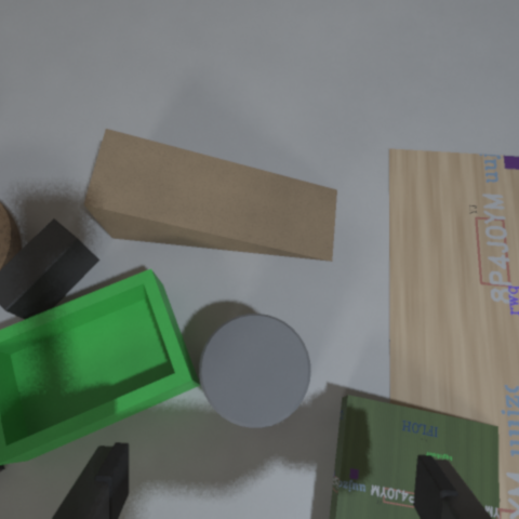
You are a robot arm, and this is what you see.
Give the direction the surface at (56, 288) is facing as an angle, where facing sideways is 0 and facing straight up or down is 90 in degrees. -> 0 degrees
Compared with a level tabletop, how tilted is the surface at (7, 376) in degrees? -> 90 degrees
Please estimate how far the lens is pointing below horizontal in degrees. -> 69 degrees
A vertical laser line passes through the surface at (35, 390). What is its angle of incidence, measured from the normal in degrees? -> 0 degrees
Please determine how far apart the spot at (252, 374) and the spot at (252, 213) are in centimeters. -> 10.4 centimeters
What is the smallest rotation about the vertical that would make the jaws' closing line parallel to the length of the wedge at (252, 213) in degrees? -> 5 degrees
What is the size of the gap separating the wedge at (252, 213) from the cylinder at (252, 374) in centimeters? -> 4.9 centimeters
